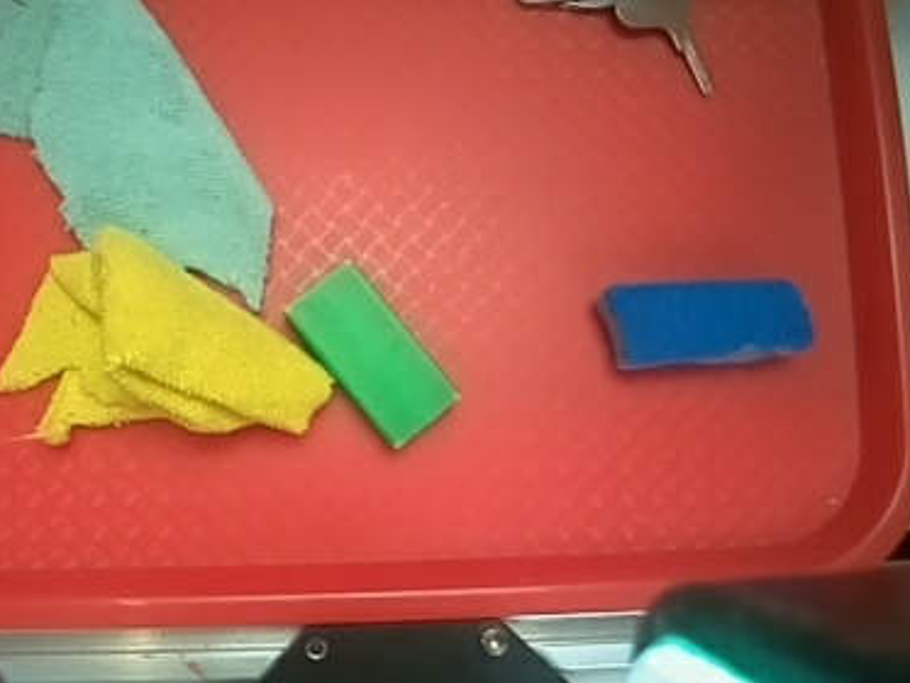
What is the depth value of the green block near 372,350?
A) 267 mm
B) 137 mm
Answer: A) 267 mm
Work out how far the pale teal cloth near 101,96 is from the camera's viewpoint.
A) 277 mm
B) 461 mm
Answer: A) 277 mm
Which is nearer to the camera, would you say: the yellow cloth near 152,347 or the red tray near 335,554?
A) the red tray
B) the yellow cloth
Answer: B) the yellow cloth
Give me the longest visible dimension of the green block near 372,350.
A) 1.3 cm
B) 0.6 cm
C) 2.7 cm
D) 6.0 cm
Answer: D) 6.0 cm
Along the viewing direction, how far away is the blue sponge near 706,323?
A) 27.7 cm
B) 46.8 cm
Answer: A) 27.7 cm
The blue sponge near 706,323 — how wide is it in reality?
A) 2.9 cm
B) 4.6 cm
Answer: A) 2.9 cm
